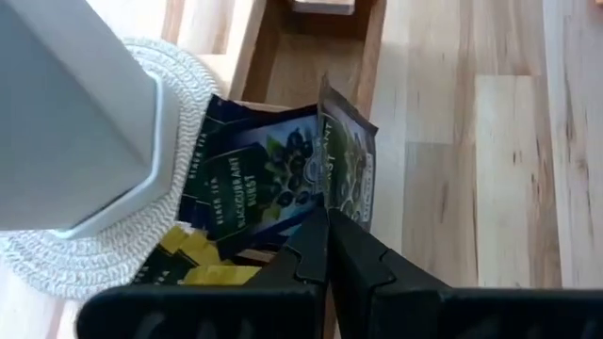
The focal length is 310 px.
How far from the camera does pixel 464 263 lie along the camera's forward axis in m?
0.179

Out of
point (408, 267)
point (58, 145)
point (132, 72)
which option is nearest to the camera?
point (408, 267)

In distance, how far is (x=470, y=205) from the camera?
0.607 ft

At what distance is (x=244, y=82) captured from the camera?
174 mm

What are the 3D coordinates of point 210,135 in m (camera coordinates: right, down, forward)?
(-0.045, -0.018, 0.147)

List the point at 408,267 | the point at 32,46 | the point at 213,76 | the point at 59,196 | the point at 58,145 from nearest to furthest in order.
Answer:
the point at 408,267 < the point at 32,46 < the point at 58,145 < the point at 59,196 < the point at 213,76

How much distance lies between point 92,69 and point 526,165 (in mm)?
239

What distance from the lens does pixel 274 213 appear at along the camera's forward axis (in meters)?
0.152

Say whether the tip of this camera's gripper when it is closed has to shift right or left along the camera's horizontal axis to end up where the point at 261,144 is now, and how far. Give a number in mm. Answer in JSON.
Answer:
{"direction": "left", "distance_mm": 31}

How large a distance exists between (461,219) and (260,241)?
0.122m

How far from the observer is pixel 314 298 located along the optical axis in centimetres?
3.4

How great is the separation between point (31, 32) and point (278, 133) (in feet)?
0.326

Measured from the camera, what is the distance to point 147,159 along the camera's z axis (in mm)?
181

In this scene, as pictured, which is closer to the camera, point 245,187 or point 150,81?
point 245,187

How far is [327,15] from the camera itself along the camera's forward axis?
19.4 cm

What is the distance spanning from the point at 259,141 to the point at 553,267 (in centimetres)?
17.9

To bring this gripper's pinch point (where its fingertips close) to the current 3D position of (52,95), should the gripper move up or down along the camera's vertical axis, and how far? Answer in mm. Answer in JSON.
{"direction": "up", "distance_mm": 48}

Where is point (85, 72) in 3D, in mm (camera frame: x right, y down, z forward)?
(-90, -41, 125)

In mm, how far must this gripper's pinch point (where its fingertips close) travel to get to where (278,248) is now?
50

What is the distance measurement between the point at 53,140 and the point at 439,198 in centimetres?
20.0

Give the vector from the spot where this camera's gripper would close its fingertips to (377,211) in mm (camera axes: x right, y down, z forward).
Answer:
(36, 6, 83)

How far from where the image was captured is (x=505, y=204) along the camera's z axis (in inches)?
7.18

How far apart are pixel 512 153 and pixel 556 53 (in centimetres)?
7.6

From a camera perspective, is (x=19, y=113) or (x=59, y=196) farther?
(x=59, y=196)

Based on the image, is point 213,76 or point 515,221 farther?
point 213,76

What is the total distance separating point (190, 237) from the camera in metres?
0.140

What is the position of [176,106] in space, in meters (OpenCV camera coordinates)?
(-0.090, -0.046, 0.215)
